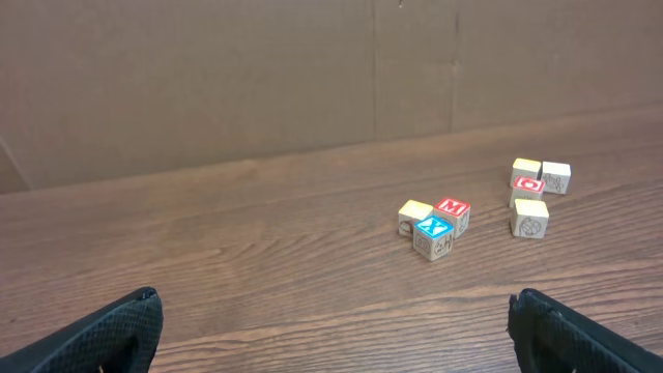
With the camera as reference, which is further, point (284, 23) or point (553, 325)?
point (284, 23)

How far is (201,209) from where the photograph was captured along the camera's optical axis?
0.478 meters

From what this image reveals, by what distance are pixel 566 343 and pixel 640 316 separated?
0.973ft

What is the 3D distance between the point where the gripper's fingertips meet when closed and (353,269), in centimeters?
25.7

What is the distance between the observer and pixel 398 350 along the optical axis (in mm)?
264

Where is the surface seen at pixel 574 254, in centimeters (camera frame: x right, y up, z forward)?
(24.3, -6.7, 33.5)

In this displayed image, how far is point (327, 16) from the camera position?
1.743ft

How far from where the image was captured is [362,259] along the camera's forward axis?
0.359 metres

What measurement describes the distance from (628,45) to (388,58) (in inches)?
17.83

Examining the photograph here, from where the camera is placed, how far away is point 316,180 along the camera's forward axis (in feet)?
1.709

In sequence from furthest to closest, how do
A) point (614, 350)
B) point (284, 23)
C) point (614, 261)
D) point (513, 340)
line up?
1. point (284, 23)
2. point (614, 261)
3. point (513, 340)
4. point (614, 350)

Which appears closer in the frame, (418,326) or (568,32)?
(418,326)

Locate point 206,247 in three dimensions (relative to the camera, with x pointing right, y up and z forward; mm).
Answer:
(-151, -71, 402)

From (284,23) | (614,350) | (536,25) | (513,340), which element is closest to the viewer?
(614,350)

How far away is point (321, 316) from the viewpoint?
0.982 ft

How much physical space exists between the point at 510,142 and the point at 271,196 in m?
0.413

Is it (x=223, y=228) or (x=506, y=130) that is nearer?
(x=223, y=228)

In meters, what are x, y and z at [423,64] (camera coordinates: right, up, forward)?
(0.157, 0.214, 0.584)

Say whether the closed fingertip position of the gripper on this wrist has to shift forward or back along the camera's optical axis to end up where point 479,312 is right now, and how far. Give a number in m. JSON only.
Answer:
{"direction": "forward", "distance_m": 0.192}

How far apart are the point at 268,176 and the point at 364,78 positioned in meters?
0.236

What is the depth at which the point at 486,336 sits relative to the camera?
268 millimetres

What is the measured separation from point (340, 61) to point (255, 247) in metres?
0.346

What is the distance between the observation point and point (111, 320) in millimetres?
71

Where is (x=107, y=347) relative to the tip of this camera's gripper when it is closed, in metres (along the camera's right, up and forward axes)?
(-0.044, 0.002, -0.029)

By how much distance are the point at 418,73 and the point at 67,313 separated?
58.6cm

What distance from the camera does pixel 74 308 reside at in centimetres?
33.4

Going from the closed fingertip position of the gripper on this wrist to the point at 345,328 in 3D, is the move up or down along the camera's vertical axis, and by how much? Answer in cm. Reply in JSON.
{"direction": "down", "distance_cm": 8.7}
